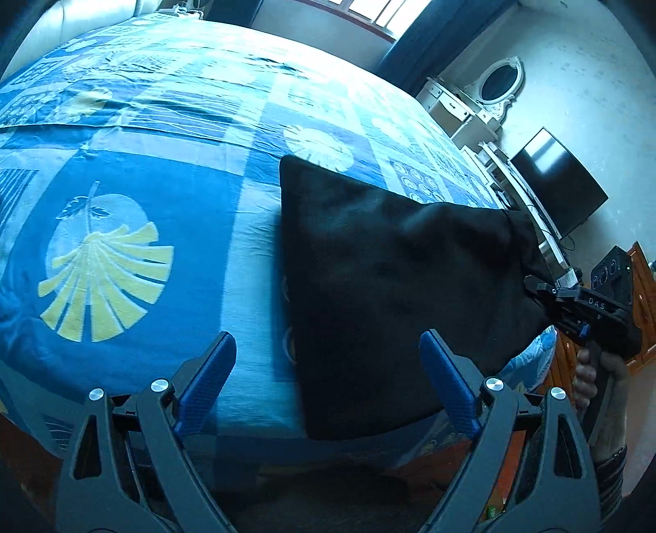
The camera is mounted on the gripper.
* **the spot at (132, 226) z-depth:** 160 millimetres.
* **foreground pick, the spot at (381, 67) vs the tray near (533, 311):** Not in view.
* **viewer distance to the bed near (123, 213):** 160 millimetres.
